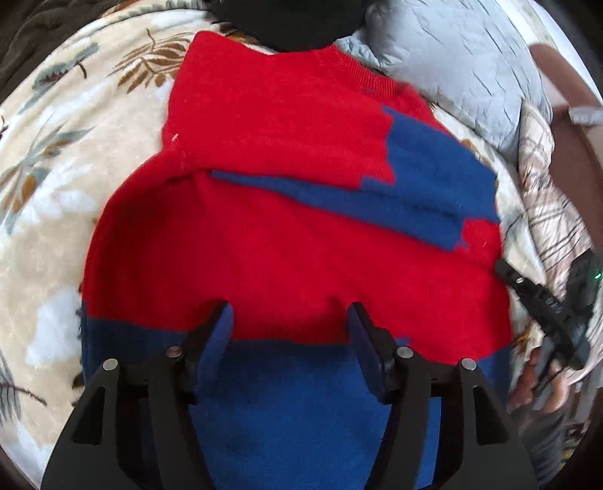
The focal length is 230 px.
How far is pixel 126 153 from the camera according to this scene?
12.6 cm

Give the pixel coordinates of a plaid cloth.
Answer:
(554,210)

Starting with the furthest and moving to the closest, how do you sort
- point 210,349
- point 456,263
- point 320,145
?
point 456,263
point 320,145
point 210,349

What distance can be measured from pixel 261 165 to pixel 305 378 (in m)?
0.118

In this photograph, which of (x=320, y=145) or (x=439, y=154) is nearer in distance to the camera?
(x=320, y=145)

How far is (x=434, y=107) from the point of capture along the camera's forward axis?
29.0 centimetres

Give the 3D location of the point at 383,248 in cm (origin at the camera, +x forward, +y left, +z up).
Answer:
(14.7, -6.2, -0.2)

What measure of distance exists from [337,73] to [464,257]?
0.227m

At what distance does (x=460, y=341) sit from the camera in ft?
0.475

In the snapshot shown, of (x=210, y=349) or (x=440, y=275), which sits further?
(x=440, y=275)

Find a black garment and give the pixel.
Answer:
[286, 22]

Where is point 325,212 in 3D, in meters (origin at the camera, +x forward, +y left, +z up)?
(0.143, -0.021, 0.021)

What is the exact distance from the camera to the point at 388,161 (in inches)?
6.08

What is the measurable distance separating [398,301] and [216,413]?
0.125 m

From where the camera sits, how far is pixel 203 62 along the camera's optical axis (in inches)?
6.01

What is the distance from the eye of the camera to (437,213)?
171 millimetres

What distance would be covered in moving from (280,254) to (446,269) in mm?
142

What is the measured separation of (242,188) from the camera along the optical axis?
0.432 ft

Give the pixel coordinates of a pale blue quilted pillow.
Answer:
(459, 63)

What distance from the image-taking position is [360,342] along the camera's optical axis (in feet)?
0.302
